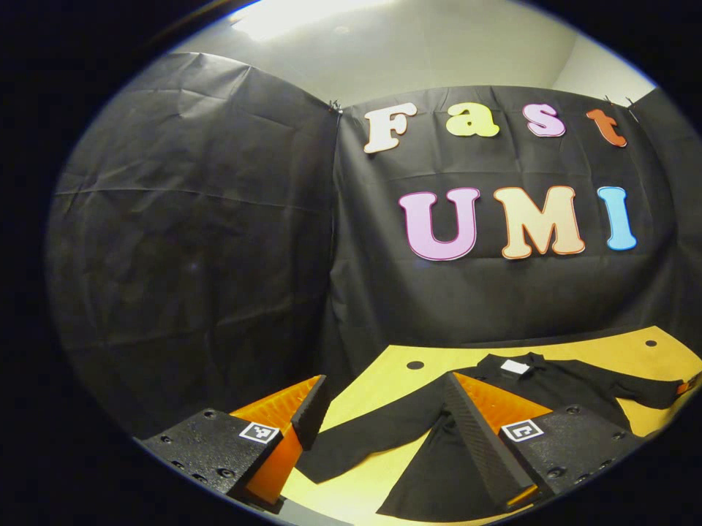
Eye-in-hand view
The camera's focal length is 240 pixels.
Answer this for the image: the small white tag at (515,367) closer to the camera than the black garment at (556,391)? (Y/N)
N

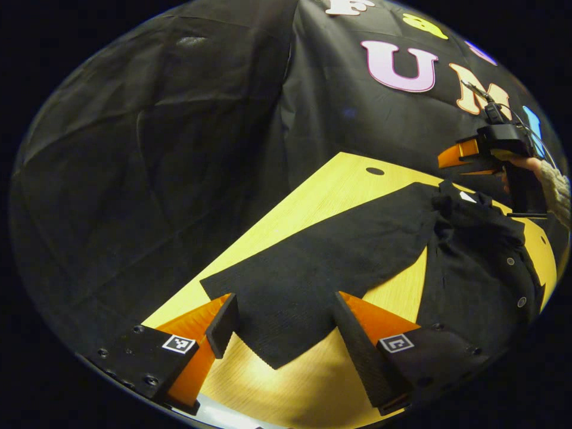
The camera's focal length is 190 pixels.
Answer this for the image: the point at (356,350) closer to the camera than the point at (410,311)? (Y/N)
Y

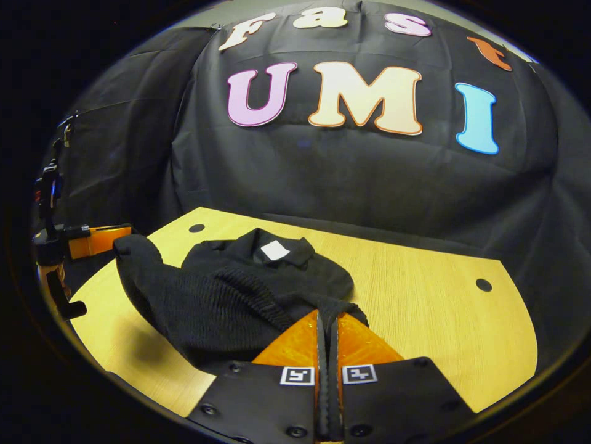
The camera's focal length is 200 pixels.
Answer this for the image: the garment at (228,296) closer to the camera than the cloth wall at (364,179)? (Y/N)
Y

